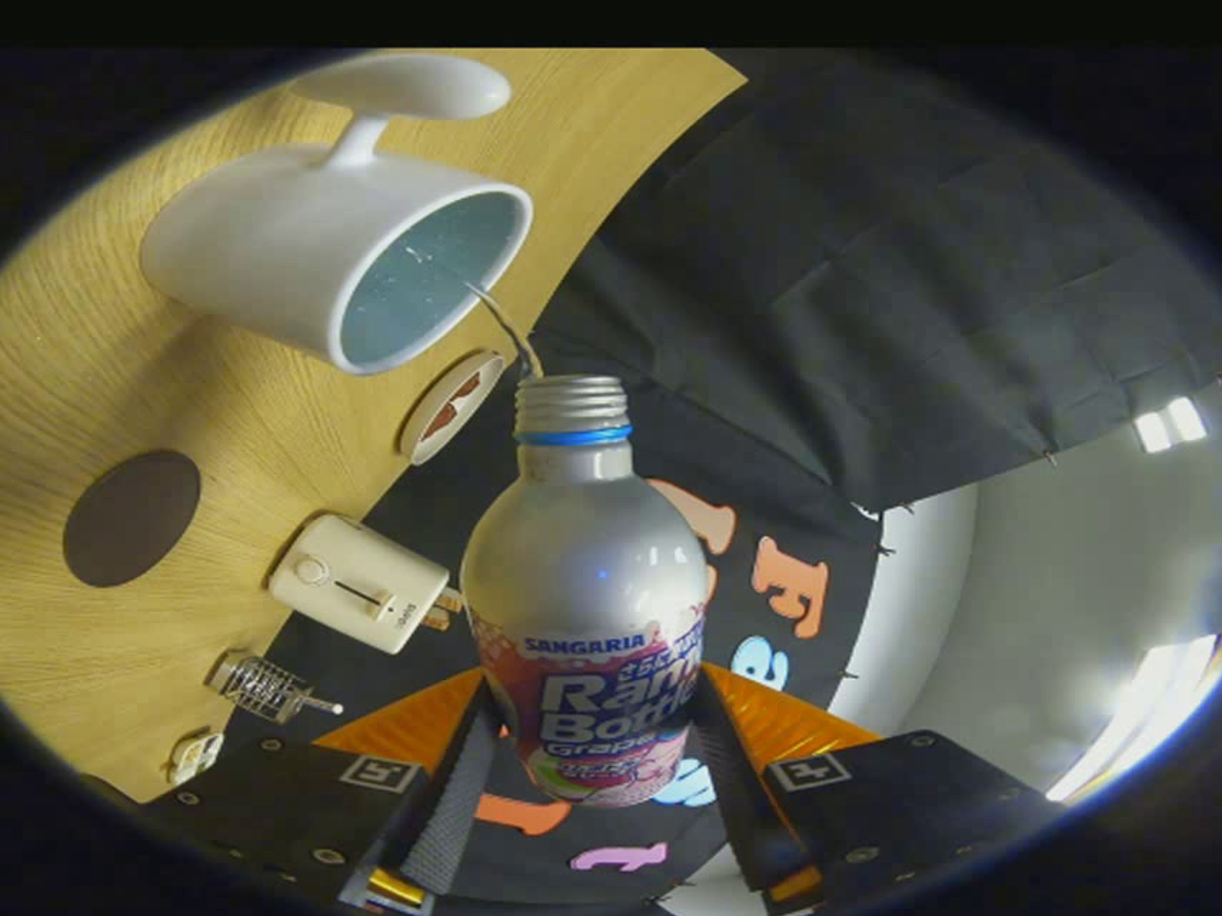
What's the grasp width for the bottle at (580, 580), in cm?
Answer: Around 5.8cm across.
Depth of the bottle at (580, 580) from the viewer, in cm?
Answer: 9.6cm, roughly.
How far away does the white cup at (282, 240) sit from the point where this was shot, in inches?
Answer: 2.7in from the camera.
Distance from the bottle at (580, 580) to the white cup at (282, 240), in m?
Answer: Straight line: 0.108m.
